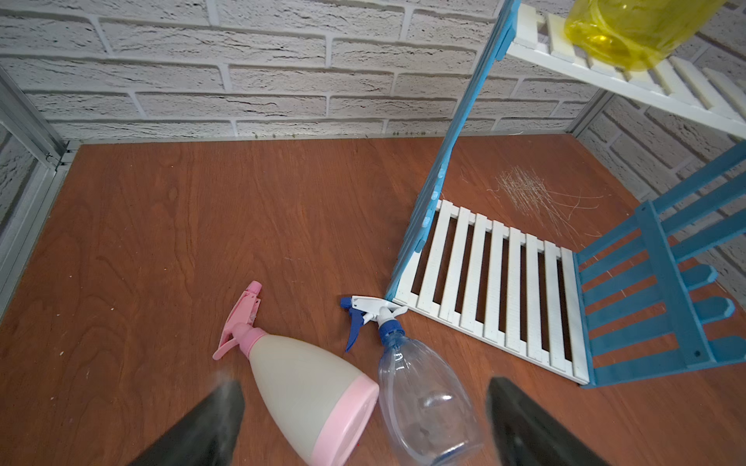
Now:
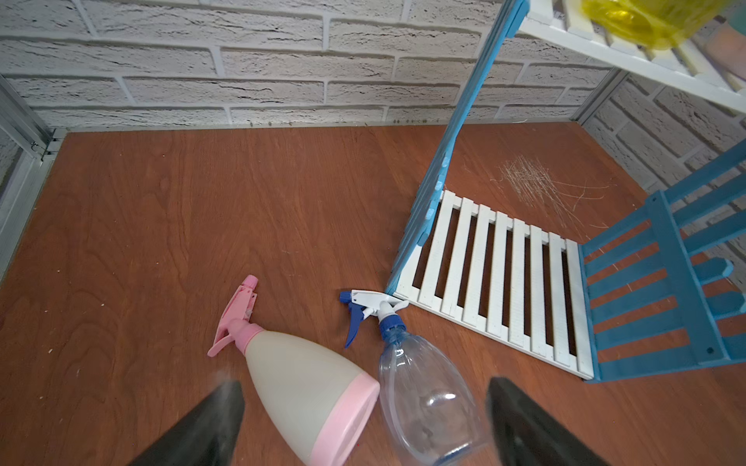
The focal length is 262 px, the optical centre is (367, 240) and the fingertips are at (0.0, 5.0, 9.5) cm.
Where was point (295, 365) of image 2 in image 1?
[298, 367]
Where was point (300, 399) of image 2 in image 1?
[301, 400]
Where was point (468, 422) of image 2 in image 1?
[464, 423]
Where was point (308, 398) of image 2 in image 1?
[309, 399]
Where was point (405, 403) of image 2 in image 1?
[403, 405]
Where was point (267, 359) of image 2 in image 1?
[270, 362]
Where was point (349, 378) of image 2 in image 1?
[349, 380]
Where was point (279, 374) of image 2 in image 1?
[282, 376]
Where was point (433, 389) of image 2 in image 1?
[431, 391]
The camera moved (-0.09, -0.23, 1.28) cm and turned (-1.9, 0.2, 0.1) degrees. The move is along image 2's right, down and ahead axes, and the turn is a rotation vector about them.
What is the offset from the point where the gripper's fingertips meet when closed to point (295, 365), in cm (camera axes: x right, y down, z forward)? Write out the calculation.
In image 1: (298, 367)
Lens distortion: small
With the camera's turn undone = (298, 367) rotated by (1.9, -0.2, -0.1) degrees = (298, 357)
Disparity in y = 357 − 365 = -8 px, too small to triangulate
Depth ≈ 24.0 cm
Right of the camera ≈ -6.5 cm
Down from the camera ≈ 10.7 cm
From the fingertips = (right, down, depth) − fingertips = (-6.5, 10.7, 24.0) − (0.0, 5.0, 9.5) = (-6.5, 5.7, 14.5) cm
Between the fingers? no
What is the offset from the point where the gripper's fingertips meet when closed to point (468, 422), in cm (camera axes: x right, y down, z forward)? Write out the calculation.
In image 1: (464, 423)
Lens distortion: small
With the camera's turn undone = (464, 423) rotated by (1.9, -0.2, -0.1) degrees = (461, 410)
Disparity in y = 410 − 422 = -12 px
Pixels from centre = 410 − 240 = 170 px
Depth = (focal length × move down − pixels from centre × move ahead) / disparity = (262 × (-0.23) − 170 × 1.28) / (-12) = (-60.26 − 217.6) / (-12) = -277.86 / (-12) = 23.2 cm
Right of the camera ≈ 9.0 cm
Down from the camera ≈ 15.1 cm
From the fingertips = (right, down, depth) − fingertips = (9.0, 15.1, 23.2) − (0.0, 5.0, 9.5) = (9.0, 10.1, 13.7) cm
Between the fingers? no
